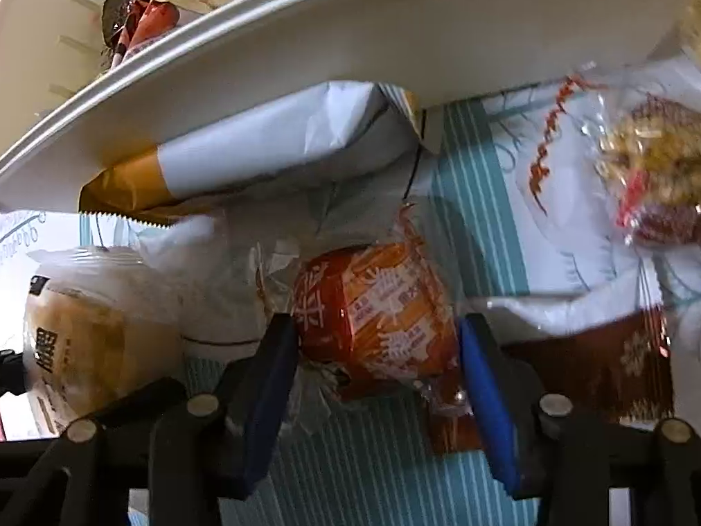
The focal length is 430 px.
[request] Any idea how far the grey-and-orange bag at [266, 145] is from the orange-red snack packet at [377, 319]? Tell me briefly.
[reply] Roughly 57 millimeters.
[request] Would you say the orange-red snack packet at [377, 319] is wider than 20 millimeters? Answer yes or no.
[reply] yes
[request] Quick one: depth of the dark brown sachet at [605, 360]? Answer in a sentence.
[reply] That's 106 millimeters.
